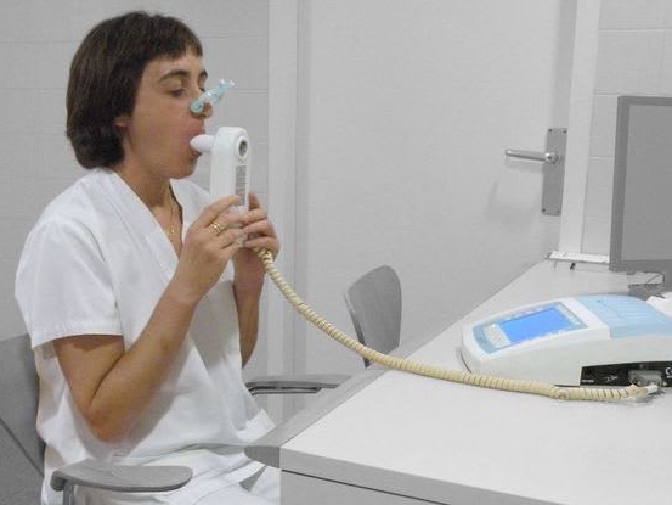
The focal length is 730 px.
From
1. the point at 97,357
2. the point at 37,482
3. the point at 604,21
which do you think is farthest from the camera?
the point at 37,482

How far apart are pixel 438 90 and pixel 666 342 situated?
1.51 m

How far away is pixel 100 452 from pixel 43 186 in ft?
6.67

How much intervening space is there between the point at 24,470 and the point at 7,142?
1.34 metres

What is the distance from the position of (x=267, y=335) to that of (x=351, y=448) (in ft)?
6.10

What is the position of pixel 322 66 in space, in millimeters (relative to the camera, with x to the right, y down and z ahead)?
(-47, -652, 2571)

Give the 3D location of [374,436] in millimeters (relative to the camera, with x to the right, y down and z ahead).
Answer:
(48, 225, 899)

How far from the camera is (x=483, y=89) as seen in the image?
233 cm

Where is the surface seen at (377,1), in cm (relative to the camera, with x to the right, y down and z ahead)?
(14, -84, 244)

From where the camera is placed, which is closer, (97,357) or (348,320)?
(97,357)

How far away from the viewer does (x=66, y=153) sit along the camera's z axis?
2.95 m

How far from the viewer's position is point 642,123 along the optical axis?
4.93ft

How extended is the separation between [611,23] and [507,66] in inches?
13.9

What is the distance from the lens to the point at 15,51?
2.96 m

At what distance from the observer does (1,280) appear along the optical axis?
10.3 feet

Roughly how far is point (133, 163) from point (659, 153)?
106 centimetres

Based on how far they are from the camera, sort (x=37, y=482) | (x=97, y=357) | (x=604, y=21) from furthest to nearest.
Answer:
(x=37, y=482) → (x=604, y=21) → (x=97, y=357)

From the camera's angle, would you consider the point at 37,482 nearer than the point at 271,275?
No

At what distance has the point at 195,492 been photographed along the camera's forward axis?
1184 mm

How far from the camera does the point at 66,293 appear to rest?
3.83 feet

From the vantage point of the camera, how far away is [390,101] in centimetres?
248

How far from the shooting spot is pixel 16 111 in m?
3.01

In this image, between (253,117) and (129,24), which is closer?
(129,24)
